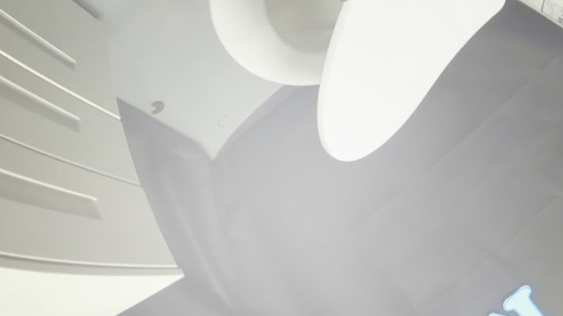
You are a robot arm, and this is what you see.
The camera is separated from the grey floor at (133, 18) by 59 centimetres.
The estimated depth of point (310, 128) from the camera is 115 centimetres.
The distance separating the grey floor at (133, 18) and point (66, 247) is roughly 55 centimetres.
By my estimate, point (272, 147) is 120 centimetres from the camera.
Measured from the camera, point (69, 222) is 24 centimetres away.
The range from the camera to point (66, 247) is 22 centimetres.
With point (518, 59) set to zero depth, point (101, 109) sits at -49 centimetres.
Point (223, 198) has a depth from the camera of 121 centimetres.
